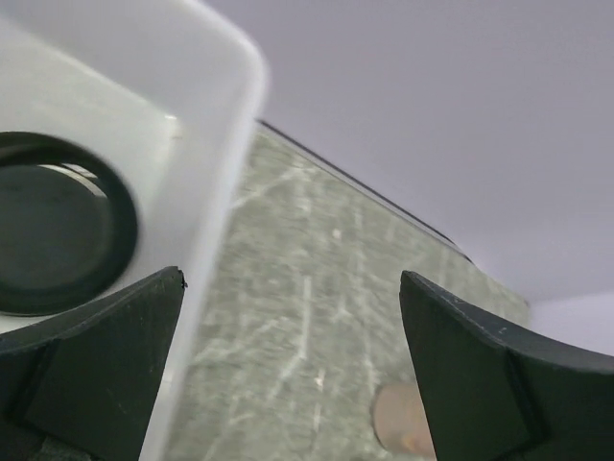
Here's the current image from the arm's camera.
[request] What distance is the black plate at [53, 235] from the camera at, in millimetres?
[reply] Roughly 303 millimetres.
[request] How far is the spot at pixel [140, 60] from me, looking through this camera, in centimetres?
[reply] Roughly 35.9 centimetres.
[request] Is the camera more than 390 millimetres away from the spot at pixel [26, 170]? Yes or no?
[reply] No.
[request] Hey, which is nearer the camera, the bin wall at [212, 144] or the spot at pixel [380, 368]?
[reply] The bin wall at [212, 144].
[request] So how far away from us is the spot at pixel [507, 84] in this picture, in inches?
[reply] Roughly 15.8 inches.
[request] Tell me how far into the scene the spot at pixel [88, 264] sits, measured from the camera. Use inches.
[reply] Roughly 12.1 inches.
